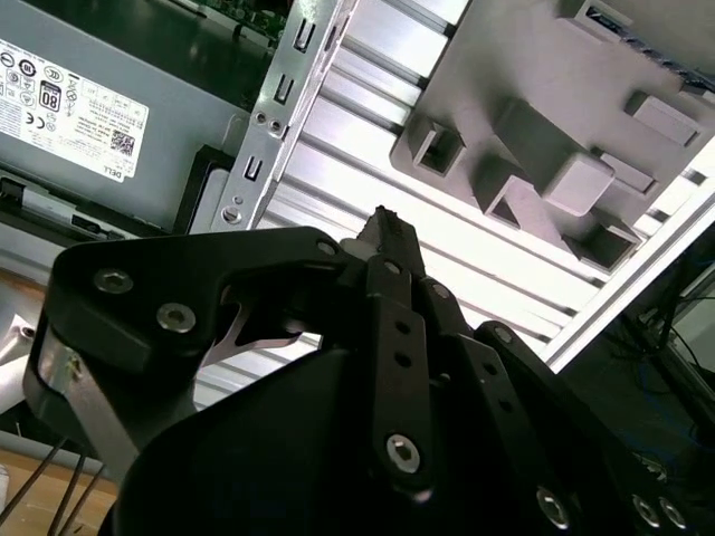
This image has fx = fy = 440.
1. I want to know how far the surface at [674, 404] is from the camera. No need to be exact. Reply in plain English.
Roughly 1.66 m from the viewpoint.
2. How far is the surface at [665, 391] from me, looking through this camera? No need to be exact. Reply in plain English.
Roughly 1.62 m from the viewpoint.
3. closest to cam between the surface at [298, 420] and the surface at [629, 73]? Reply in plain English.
The surface at [298, 420] is closer to the camera.
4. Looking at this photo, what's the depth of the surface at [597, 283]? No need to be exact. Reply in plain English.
Approximately 0.43 m.
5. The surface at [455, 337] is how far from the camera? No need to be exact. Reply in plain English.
The depth is 0.10 m.
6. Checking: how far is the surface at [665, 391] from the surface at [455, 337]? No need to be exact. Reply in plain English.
Roughly 1.94 m.
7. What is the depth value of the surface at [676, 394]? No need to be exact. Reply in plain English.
It's about 1.01 m away.
